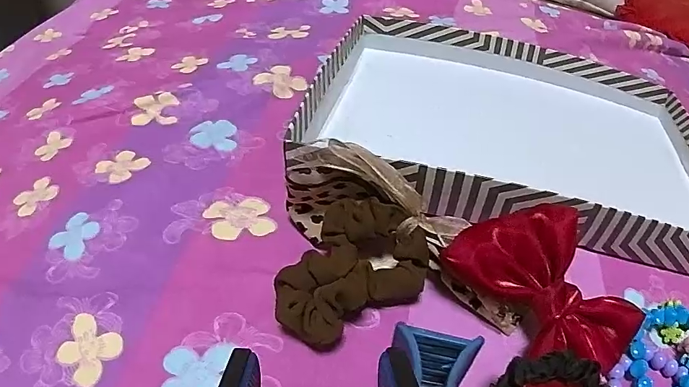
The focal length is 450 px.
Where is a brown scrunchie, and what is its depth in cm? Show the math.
Location: (326, 287)
Edges: (304, 341), (403, 212)
Size in pixels = sqrt((403 - 304)^2 + (341 - 212)^2) = 163 px
Physical size ≈ 7.8 cm
Depth = focal length * physical size / size in pixels = 450 * 7.8 / 163 = 21.5 cm
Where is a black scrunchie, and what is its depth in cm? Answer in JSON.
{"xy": [558, 366], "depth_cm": 15.6}
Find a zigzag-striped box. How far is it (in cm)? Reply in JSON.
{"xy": [474, 193], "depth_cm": 23.2}
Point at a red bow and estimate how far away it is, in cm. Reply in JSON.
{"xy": [518, 255], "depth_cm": 19.0}
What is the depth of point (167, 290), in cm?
22.6
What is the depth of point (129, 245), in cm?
24.9
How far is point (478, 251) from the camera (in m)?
0.191
